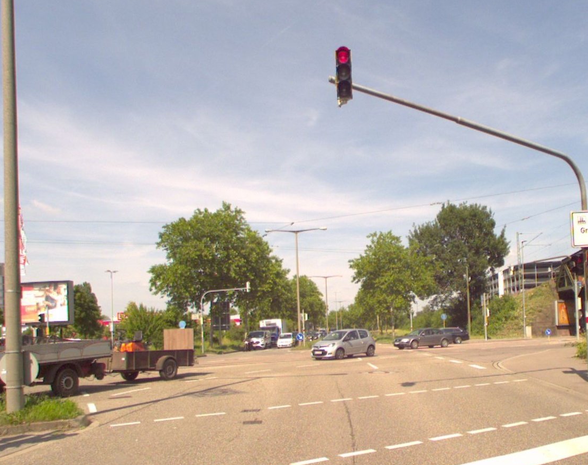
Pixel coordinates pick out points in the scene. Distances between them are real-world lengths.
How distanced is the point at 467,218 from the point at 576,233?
173ft

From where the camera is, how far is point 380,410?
28.3ft

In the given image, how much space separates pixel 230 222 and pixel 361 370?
1314 inches

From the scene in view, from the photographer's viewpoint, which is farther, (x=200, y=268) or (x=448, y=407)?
(x=200, y=268)

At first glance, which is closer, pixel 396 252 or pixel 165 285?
pixel 165 285

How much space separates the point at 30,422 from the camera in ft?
26.6

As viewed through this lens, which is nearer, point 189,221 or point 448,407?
point 448,407

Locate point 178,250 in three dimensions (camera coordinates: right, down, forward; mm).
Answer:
(-9779, 1711, 46535)

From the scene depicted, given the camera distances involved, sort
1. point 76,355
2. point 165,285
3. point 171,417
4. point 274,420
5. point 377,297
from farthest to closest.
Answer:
point 377,297
point 165,285
point 76,355
point 171,417
point 274,420

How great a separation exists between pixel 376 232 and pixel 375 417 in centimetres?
5344

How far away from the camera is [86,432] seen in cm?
789

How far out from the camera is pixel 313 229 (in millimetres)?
45348

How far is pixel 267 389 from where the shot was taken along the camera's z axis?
41.6 feet

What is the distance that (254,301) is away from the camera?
75.4m

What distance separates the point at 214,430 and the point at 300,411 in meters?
1.90

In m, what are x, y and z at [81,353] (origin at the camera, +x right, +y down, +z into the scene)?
(-5.28, 3.05, 13.32)

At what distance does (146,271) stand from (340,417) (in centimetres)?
4154

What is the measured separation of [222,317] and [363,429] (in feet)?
142

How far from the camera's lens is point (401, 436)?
6553 millimetres

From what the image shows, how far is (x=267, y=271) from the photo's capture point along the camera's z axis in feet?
169

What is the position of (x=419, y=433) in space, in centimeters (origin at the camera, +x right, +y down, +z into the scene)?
(173, 270, 659)

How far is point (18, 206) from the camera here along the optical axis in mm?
8927

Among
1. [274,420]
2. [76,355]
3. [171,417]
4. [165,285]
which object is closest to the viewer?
[274,420]
